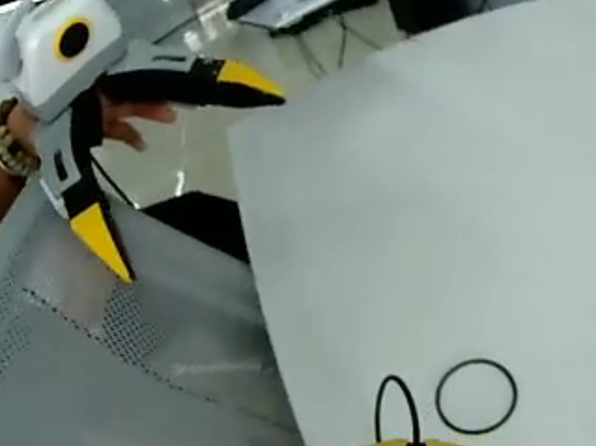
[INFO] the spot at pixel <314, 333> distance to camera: 25.5 centimeters
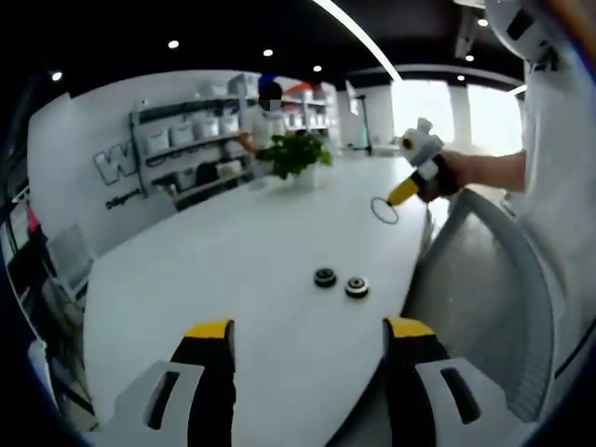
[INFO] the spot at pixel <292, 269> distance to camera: 42.4 centimeters
